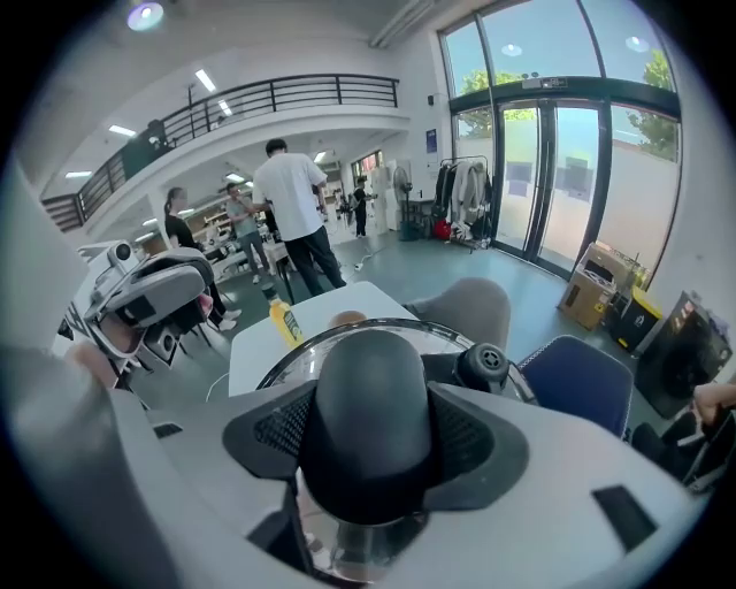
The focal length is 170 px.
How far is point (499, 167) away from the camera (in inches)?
86.93

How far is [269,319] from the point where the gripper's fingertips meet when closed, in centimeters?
70.9

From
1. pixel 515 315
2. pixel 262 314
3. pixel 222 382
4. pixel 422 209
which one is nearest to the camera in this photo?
pixel 222 382

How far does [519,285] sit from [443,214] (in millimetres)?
2309

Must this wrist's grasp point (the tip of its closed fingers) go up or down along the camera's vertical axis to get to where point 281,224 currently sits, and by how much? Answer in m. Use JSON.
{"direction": "up", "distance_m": 0.702}

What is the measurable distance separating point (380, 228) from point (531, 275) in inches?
165.22

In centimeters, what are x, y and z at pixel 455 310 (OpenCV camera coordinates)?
(36.1, 4.9, 70.5)

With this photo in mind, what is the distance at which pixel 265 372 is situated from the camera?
0.461m

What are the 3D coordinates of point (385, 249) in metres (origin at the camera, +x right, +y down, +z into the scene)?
(0.294, -1.050, 3.595)

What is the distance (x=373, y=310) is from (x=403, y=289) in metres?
1.694

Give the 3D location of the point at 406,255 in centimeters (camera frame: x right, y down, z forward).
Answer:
(65.0, -80.3, 318.4)

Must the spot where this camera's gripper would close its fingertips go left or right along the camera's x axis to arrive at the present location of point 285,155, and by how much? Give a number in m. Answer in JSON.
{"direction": "left", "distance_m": 0.687}

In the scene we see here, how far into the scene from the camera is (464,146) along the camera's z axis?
2.608m

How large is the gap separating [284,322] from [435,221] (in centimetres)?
412.7

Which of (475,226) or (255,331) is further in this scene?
(475,226)

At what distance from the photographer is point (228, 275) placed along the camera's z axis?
3.670 meters

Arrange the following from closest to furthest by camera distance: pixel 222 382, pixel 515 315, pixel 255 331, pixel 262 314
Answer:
pixel 255 331
pixel 222 382
pixel 515 315
pixel 262 314

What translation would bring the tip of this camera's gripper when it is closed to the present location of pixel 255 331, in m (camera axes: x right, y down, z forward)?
(-0.460, 0.081, 0.512)

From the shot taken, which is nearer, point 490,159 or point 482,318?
point 482,318

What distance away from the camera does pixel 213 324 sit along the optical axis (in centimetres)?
198.3

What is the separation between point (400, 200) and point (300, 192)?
11.046 ft

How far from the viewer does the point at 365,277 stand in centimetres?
268.1

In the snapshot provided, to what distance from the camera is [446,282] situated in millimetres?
2290

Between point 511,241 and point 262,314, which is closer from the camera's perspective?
point 262,314

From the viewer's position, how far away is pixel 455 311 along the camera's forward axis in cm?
70.4

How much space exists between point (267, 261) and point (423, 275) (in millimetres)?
3020

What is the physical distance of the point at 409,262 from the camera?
2915mm
